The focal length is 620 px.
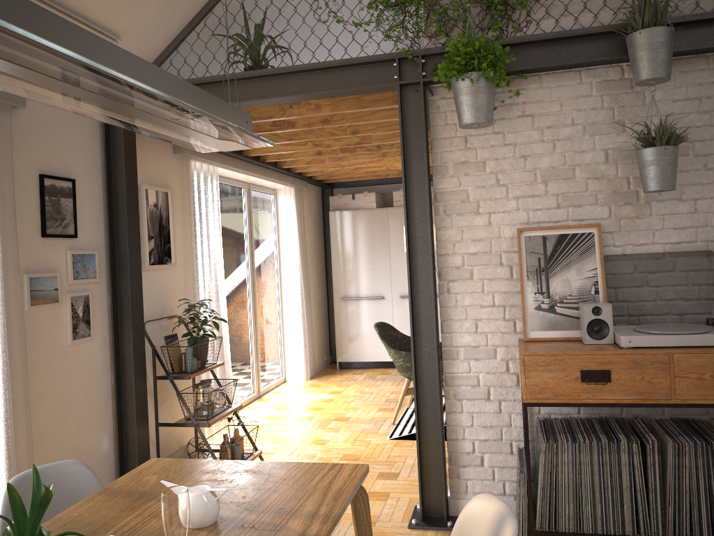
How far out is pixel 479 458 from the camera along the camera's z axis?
331 cm

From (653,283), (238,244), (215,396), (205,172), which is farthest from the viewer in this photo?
(238,244)

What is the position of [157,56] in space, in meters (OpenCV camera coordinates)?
(-1.21, -1.11, 3.73)

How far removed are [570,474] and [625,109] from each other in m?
1.81

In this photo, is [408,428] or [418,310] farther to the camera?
[408,428]

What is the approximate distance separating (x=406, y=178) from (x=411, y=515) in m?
1.83

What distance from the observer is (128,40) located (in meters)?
3.44

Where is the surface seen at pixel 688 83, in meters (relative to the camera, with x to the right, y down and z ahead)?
(1.65, -0.79, 3.08)

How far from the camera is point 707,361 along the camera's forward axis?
264 centimetres

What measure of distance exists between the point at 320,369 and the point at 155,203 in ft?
13.4

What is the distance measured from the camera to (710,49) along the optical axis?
9.83 ft

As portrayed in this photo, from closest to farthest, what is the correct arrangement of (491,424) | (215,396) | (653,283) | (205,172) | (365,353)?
(653,283)
(491,424)
(215,396)
(205,172)
(365,353)

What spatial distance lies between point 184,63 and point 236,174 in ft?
7.03

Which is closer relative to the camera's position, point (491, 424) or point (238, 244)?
point (491, 424)

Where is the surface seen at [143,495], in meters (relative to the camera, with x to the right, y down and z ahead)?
(-0.64, 0.76, 1.86)

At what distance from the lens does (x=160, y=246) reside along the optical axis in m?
4.32

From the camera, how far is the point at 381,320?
25.2 ft

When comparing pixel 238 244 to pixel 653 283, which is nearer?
pixel 653 283

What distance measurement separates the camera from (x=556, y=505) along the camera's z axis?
9.17 feet

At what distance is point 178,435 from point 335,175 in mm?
3872

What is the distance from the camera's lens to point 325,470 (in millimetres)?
1992

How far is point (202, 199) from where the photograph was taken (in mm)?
4924

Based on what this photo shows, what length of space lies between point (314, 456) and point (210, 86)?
267 cm
